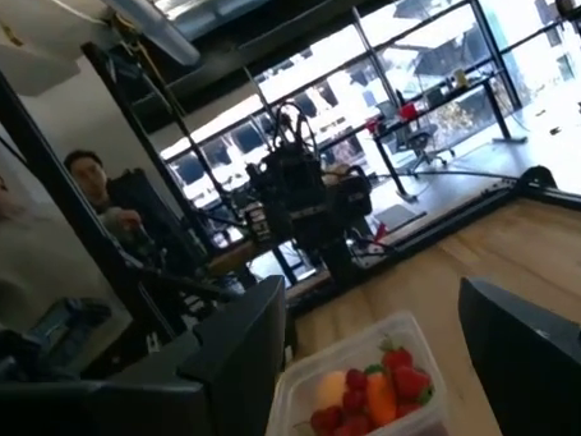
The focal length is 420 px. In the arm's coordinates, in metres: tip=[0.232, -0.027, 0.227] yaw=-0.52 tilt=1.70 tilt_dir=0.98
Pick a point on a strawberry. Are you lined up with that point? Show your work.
Strawberry: at (413, 381)
Going straight down, the gripper lands: below the picture
Error right in the picture: about -0.037 m
Error up in the picture: about 0.251 m
Picture right, in the arm's axes = (cos(yaw), sin(yaw)) = (cos(-0.52), sin(-0.52)) = (0.868, -0.497)
Picture up, in the arm's axes = (-sin(yaw), cos(yaw)) = (0.497, 0.868)
Move = error right * picture right + error up * picture up = -0.037 * (0.868, -0.497) + 0.251 * (0.497, 0.868) = (0.093, 0.236) m
Target = tip + move = (0.232, -0.027) + (0.093, 0.236) = (0.325, 0.209) m
Length of the move = sqrt(0.093^2 + 0.236^2) = 0.254 m
Lined up (within 0.02 m)? 0.254 >= 0.02, so no
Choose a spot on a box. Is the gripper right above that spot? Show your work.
Box: at (420, 427)
Going straight down, the gripper lands: below the picture
Error right in the picture: about -0.037 m
Error up in the picture: about 0.172 m
Picture right, in the arm's axes = (cos(yaw), sin(yaw)) = (cos(-0.52), sin(-0.52)) = (0.868, -0.497)
Picture up, in the arm's axes = (-sin(yaw), cos(yaw)) = (0.497, 0.868)
Move = error right * picture right + error up * picture up = -0.037 * (0.868, -0.497) + 0.172 * (0.497, 0.868) = (0.053, 0.168) m
Target = tip + move = (0.232, -0.027) + (0.053, 0.168) = (0.285, 0.141) m
Length of the move = sqrt(0.053^2 + 0.168^2) = 0.176 m
Lined up (within 0.02 m)? 0.176 >= 0.02, so no
